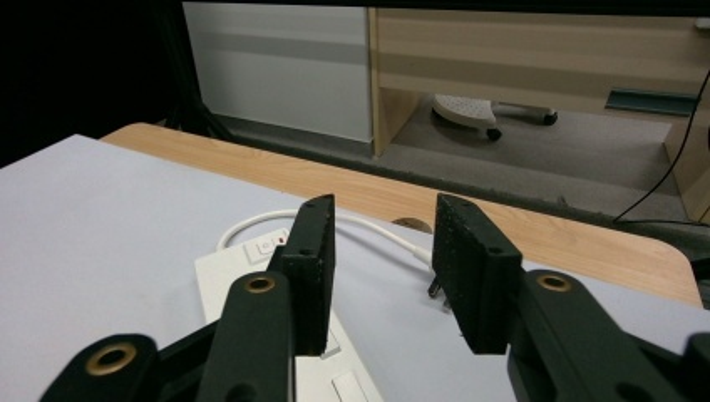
Query: Depth estimate for pixel (615, 181), please.
Result: 143.3 cm
Query: Kindly provide the distance between pixel (382, 350) and pixel (615, 181).
Result: 156.1 cm
Query: How far does pixel (25, 252) lie from the point of view of this shot?
Result: 36.5 cm
Query: What's the camera's distance to pixel (62, 263)?
Result: 34.8 cm
Query: What's the distance to pixel (246, 52) from the camera position?
Result: 159.9 cm
